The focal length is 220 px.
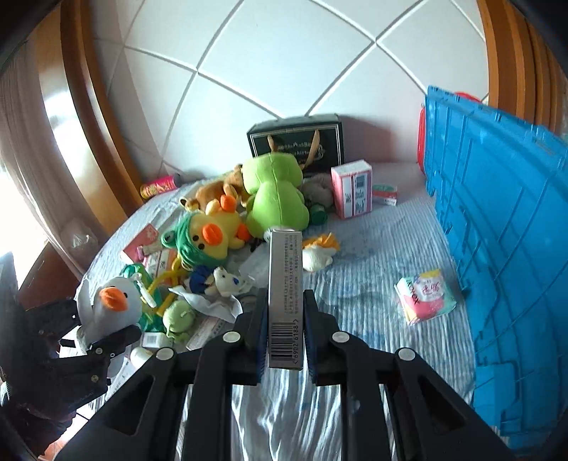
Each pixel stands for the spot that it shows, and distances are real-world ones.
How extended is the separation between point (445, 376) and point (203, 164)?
0.984 m

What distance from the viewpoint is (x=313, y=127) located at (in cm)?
55.3

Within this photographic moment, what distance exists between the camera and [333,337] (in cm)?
7.5

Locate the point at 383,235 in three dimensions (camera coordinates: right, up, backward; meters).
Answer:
(0.220, 0.010, -0.442)

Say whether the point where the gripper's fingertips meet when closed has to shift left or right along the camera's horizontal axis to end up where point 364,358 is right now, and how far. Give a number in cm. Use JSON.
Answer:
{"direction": "right", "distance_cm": 2.6}

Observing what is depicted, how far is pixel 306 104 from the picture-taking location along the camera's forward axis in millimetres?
615

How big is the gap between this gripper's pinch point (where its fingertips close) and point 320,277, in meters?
0.279

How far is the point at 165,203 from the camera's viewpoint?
76.8cm

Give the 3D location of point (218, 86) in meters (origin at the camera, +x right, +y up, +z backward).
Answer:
(-0.223, 0.529, -0.590)

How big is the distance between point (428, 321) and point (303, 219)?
32.0 cm

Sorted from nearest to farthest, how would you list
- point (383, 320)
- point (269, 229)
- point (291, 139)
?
point (383, 320), point (269, 229), point (291, 139)

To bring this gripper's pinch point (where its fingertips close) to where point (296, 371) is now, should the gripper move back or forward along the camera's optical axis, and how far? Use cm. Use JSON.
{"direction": "forward", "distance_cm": 15.0}

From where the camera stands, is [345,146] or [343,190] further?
[345,146]

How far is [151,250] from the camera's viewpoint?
48.5 centimetres

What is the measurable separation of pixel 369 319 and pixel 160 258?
1.470 ft

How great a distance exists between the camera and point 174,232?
1.337 ft

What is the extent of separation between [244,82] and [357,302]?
2.353 feet

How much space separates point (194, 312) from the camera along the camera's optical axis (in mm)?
354

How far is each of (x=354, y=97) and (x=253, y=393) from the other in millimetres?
803

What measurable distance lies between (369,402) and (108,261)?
2.707ft

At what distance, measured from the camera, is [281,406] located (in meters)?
0.241

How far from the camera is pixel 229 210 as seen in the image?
47.7 cm

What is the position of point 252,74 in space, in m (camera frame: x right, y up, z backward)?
(-0.102, 0.541, -0.556)

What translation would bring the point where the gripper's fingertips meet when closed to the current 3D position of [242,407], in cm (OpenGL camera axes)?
(-6.0, -20.5, -11.4)

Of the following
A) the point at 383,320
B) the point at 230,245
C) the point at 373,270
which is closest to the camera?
the point at 383,320

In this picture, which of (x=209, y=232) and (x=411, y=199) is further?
(x=411, y=199)

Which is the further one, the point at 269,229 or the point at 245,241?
the point at 245,241
